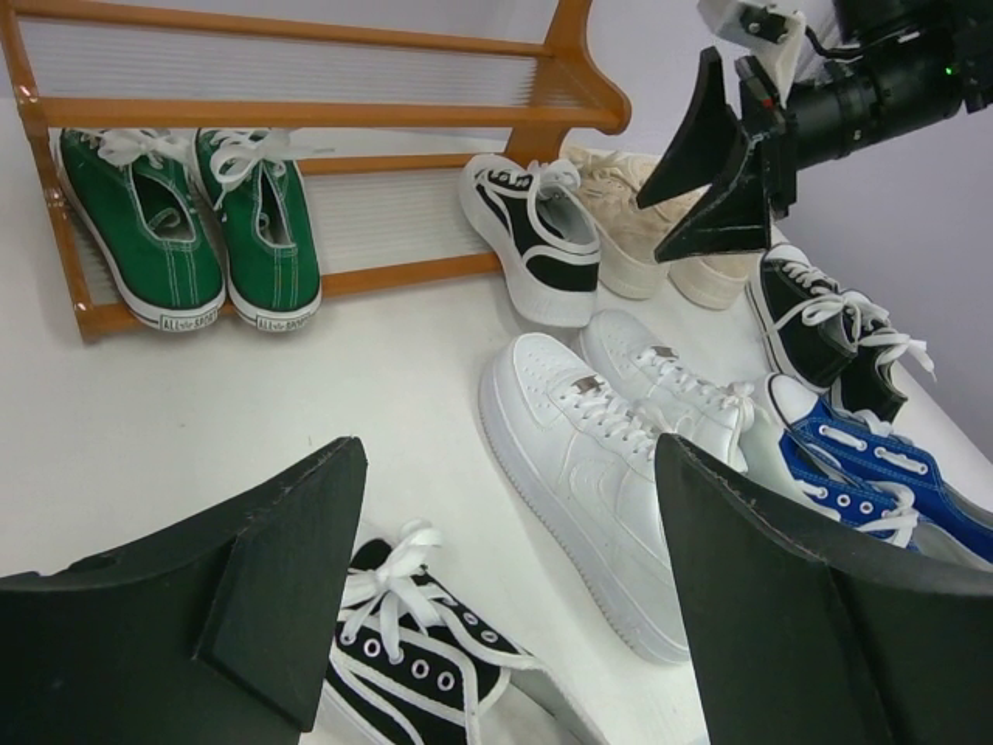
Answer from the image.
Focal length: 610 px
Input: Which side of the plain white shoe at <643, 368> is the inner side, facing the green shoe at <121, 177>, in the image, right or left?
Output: left
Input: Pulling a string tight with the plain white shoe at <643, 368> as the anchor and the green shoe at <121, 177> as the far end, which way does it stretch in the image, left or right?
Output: left
